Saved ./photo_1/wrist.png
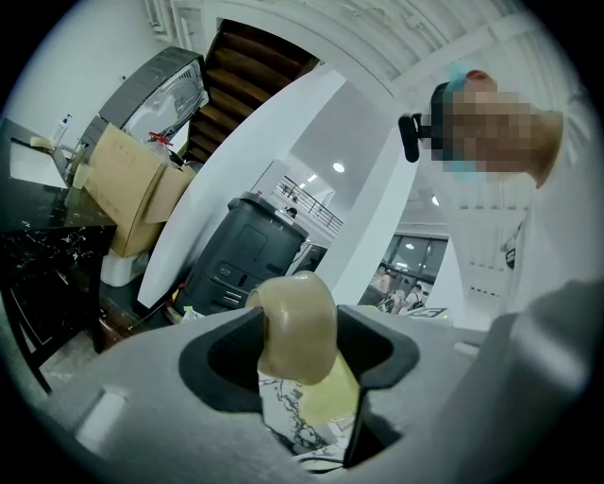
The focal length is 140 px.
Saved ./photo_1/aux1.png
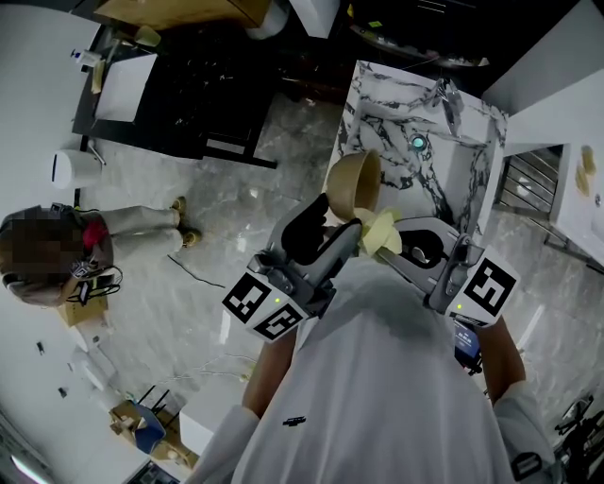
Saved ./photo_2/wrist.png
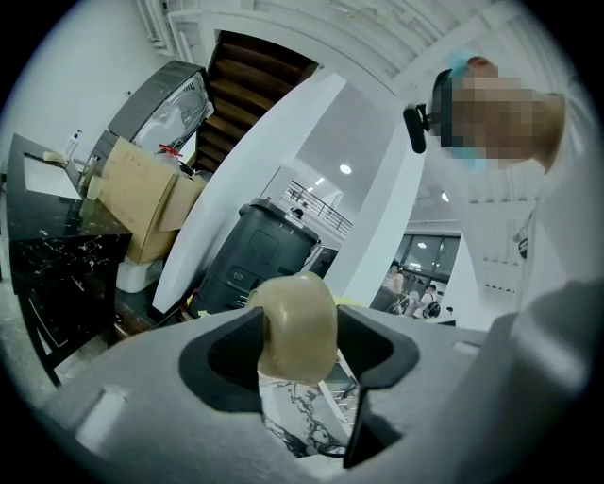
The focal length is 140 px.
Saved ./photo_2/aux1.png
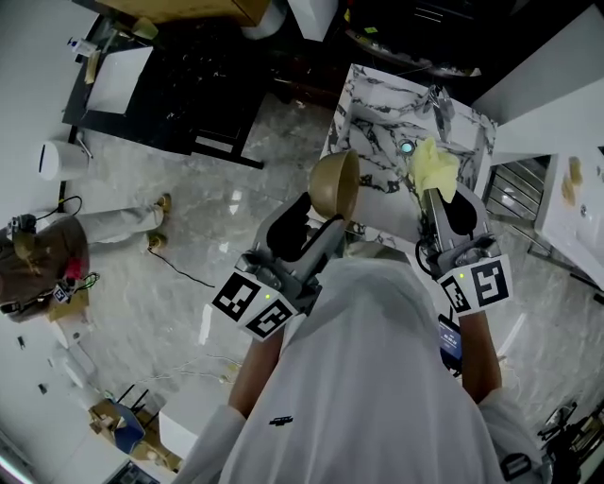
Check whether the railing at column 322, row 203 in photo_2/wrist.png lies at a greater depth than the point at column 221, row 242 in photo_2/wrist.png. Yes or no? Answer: yes
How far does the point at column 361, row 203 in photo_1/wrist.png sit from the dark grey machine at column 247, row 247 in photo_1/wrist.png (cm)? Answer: 75.2
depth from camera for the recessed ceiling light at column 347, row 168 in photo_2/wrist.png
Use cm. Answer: 520.8
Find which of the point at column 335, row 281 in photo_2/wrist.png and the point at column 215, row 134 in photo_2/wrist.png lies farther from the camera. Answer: point at column 215, row 134 in photo_2/wrist.png
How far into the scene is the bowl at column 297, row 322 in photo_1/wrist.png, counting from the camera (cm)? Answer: 9.4
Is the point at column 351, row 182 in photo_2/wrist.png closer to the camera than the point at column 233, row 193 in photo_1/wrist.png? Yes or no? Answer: no
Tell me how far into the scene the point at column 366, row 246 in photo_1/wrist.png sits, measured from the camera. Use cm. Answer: 68.7
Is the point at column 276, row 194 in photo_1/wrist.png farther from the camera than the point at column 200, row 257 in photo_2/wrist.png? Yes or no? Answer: yes
